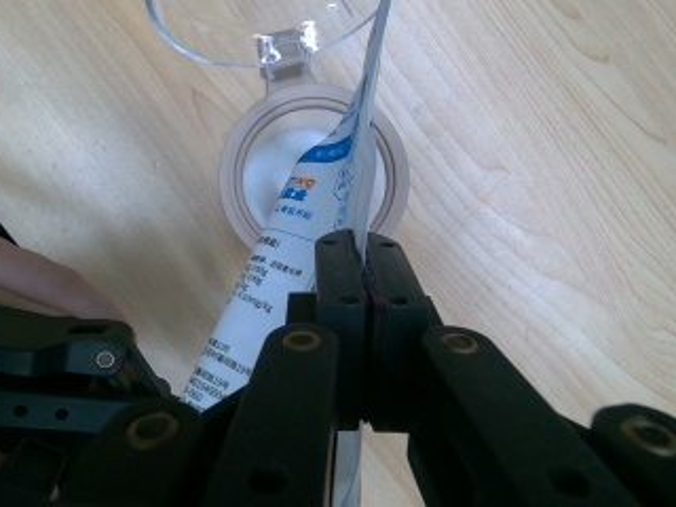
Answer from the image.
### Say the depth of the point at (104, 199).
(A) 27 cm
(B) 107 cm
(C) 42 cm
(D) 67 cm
(A) 27 cm

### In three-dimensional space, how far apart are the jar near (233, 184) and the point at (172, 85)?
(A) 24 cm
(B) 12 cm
(B) 12 cm

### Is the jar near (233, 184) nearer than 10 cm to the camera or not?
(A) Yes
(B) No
(B) No

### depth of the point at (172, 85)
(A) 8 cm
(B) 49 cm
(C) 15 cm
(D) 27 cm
(D) 27 cm

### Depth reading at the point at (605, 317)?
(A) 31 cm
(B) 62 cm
(A) 31 cm

